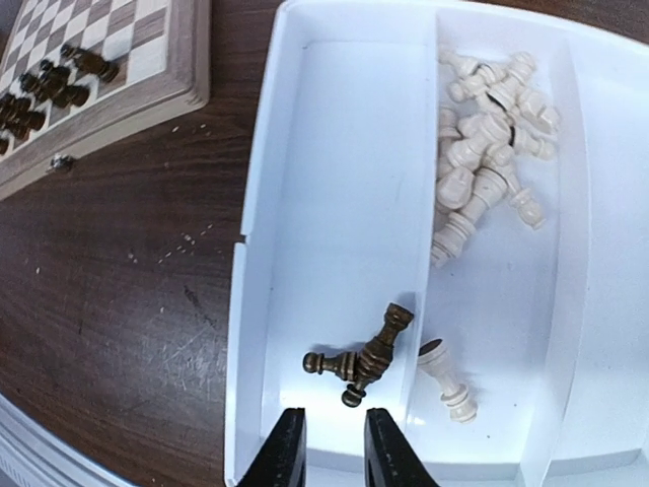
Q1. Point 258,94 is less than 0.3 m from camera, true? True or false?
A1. True

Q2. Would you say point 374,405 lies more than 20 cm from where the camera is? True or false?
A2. False

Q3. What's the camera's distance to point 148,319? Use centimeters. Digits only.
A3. 20.1

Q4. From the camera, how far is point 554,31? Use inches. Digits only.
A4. 5.4

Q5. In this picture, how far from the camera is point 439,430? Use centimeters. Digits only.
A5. 16.3

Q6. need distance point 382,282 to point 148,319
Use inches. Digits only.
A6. 6.0

